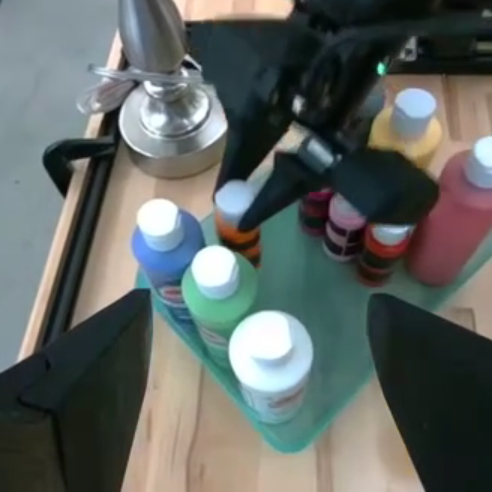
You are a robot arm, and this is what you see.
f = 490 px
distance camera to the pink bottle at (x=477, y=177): 313mm
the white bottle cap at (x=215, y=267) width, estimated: 27mm
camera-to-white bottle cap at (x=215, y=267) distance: 287mm
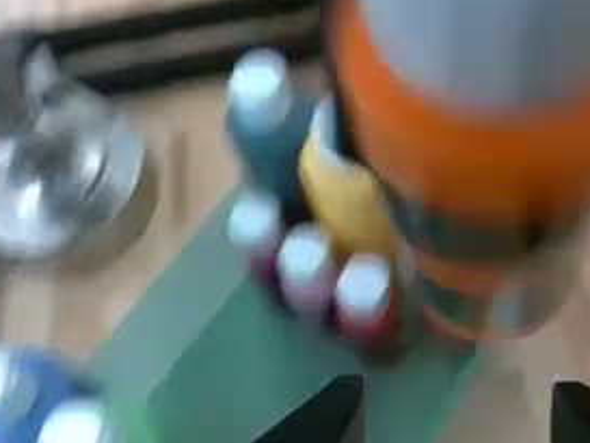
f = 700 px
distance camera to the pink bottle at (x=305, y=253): 372mm
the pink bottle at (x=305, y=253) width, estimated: 29mm
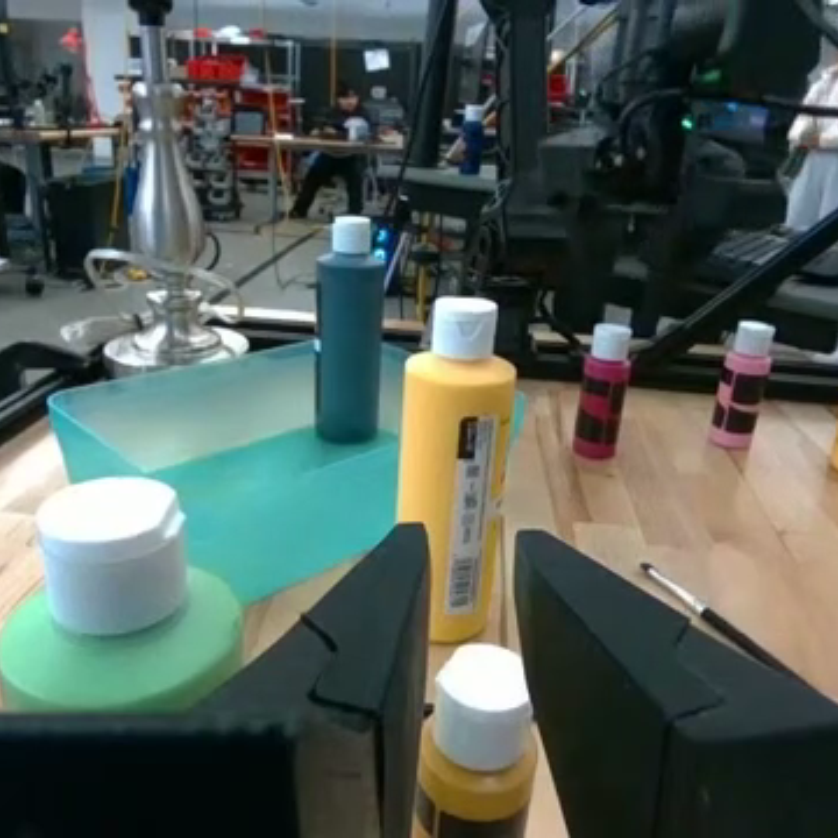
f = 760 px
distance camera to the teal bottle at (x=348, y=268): 513mm
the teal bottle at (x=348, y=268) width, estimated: 45mm
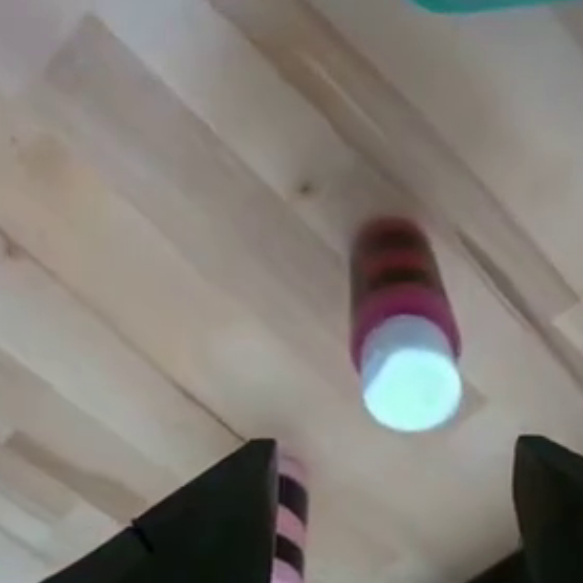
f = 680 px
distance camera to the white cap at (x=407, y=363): 182mm
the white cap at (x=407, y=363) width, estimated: 27mm
